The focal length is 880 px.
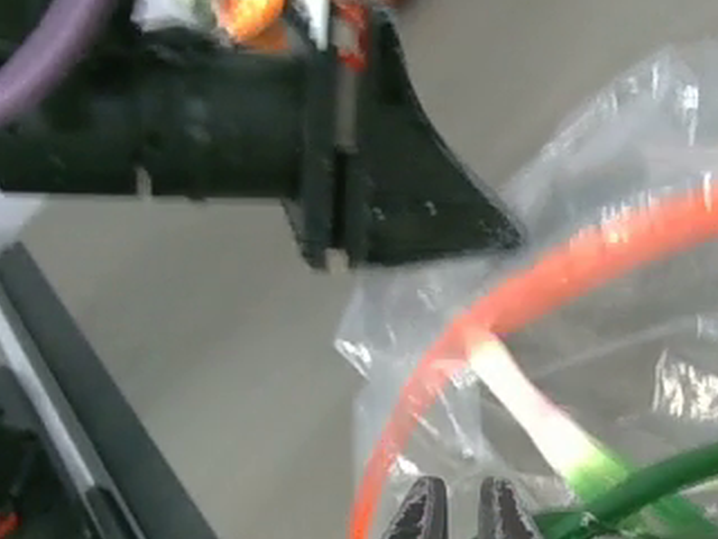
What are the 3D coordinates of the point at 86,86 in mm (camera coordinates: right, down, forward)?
(-87, -58, 309)

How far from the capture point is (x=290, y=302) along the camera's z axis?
49.5 centimetres

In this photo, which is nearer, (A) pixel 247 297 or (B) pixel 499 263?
(B) pixel 499 263

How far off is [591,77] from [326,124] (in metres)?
0.208

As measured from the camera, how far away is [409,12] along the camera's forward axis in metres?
0.602

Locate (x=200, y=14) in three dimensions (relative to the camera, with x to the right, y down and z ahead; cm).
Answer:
(-10.2, -16.7, 62.9)

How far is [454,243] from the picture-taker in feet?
1.233

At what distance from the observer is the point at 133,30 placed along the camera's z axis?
30.5 centimetres

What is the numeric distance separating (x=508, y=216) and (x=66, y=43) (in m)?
0.185

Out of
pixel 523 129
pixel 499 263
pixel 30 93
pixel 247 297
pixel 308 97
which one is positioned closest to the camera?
pixel 30 93

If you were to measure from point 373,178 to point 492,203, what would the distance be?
0.055 metres

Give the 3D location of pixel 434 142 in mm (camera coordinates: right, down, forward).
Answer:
(30, -49, 354)

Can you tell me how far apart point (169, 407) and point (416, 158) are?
8.89 inches

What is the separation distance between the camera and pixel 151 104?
314mm

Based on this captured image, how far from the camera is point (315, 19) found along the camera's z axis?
31.9 centimetres

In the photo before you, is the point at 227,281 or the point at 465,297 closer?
the point at 465,297

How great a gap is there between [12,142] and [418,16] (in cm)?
34.1

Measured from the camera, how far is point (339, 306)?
470 millimetres

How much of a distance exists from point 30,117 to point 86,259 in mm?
342

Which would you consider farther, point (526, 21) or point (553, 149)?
point (526, 21)

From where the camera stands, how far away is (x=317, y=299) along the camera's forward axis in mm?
483

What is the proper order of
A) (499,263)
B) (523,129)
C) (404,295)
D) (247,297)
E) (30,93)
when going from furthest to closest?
1. (247,297)
2. (523,129)
3. (404,295)
4. (499,263)
5. (30,93)

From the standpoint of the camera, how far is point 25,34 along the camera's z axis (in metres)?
0.285
